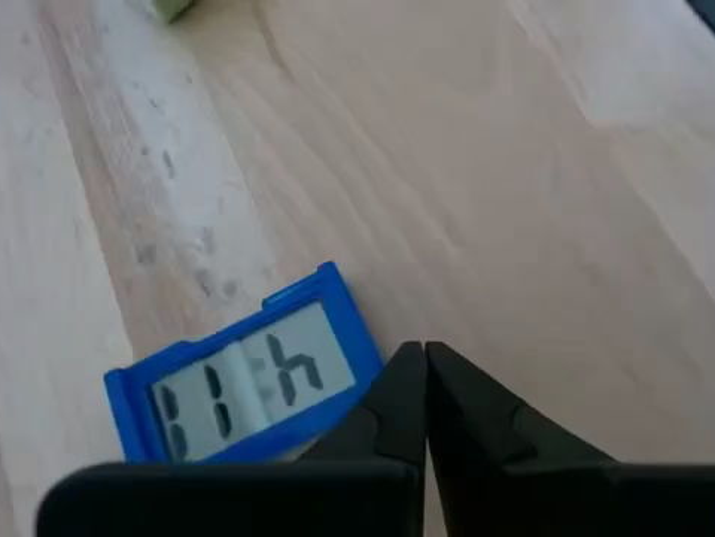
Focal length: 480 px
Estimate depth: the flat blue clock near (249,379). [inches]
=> around 5 inches
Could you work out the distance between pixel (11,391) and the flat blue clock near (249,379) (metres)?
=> around 0.07 metres
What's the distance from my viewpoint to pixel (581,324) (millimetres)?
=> around 115 millimetres
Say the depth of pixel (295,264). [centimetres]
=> around 13 centimetres
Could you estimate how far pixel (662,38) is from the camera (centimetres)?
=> around 13 centimetres
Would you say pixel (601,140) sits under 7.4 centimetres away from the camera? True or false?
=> false
